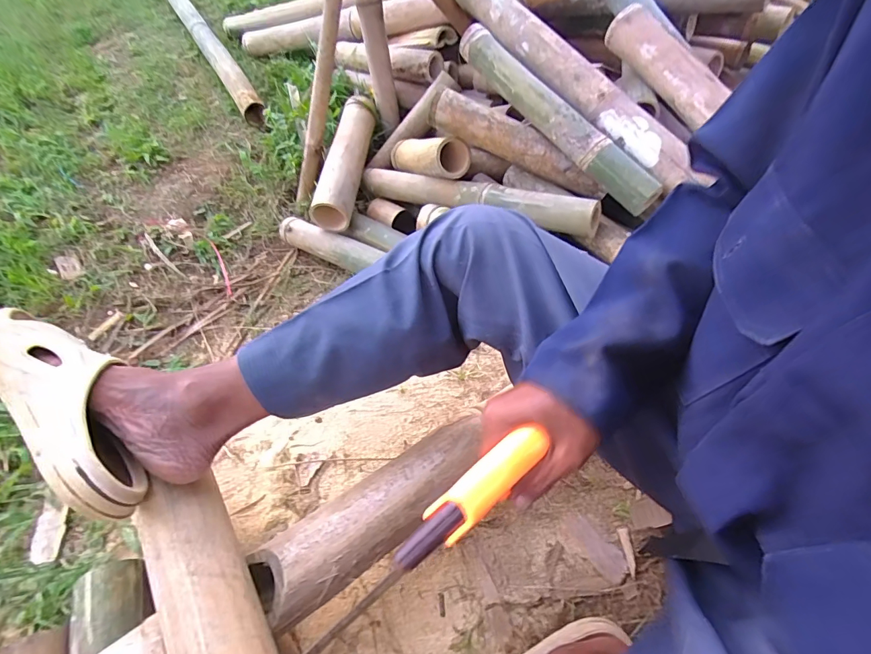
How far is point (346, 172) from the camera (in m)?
0.964
